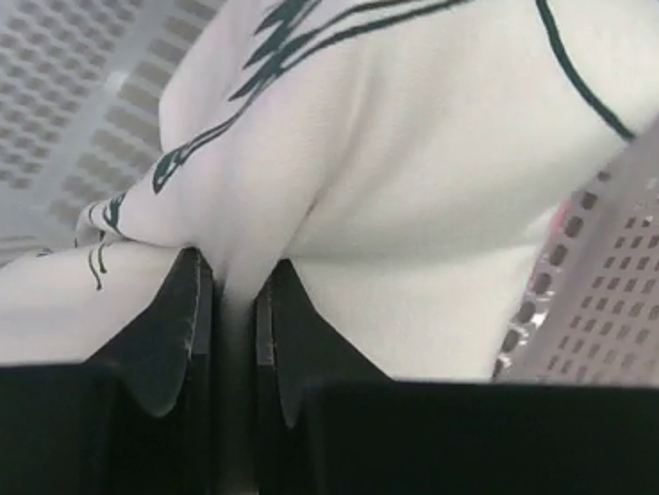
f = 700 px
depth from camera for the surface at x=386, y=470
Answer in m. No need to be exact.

Around 0.04 metres.

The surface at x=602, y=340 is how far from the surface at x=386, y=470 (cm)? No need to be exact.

Around 29 centimetres.

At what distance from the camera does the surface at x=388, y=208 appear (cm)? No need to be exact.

Around 13 centimetres.

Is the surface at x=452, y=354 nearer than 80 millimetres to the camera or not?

No.

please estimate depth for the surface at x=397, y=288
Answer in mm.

Around 139 millimetres.

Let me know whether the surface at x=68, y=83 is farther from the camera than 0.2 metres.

Yes.

